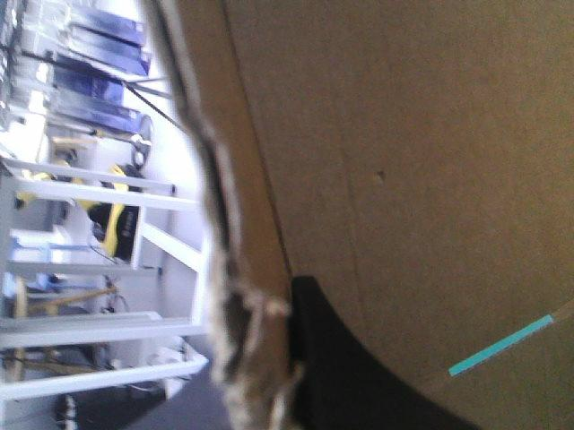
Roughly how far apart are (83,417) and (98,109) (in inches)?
48.96

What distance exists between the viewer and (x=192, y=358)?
1.947 m

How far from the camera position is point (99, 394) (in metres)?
1.695

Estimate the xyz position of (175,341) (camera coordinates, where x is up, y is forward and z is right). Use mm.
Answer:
(-687, 2052, -497)

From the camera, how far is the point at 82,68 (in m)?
2.028

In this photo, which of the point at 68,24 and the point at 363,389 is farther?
the point at 68,24

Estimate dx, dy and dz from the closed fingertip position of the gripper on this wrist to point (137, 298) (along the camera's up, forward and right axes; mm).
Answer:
(-634, 2677, -916)

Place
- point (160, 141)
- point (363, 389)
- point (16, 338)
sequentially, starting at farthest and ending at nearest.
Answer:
1. point (160, 141)
2. point (16, 338)
3. point (363, 389)

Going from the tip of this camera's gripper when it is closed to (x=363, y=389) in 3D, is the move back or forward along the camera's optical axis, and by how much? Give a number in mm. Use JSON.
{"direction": "back", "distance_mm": 52}

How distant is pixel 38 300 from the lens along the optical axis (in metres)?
2.788

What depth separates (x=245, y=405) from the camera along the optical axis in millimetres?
64

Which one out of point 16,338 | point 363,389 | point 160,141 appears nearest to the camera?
point 363,389

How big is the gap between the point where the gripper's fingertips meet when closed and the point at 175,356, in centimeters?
205.8

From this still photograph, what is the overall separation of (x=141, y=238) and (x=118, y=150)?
3.109ft

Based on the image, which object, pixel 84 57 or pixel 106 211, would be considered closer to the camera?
pixel 84 57

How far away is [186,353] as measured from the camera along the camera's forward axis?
197.1cm

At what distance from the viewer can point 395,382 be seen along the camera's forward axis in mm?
70

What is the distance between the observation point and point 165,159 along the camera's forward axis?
2.685m

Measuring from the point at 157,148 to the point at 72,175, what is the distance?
1.775 feet

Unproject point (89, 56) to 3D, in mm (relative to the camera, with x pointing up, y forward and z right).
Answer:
(574, 1883, -816)

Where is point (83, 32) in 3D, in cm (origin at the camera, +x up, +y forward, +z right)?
(66.2, 184.4, -82.1)

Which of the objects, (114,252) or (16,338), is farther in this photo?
(114,252)

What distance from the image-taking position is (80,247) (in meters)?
3.225

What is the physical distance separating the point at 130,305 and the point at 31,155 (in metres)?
1.092

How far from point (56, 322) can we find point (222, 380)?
1925mm

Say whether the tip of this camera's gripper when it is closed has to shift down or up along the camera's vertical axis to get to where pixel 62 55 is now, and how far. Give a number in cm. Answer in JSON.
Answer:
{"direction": "up", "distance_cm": 63.6}

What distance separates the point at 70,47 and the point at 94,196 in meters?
0.658
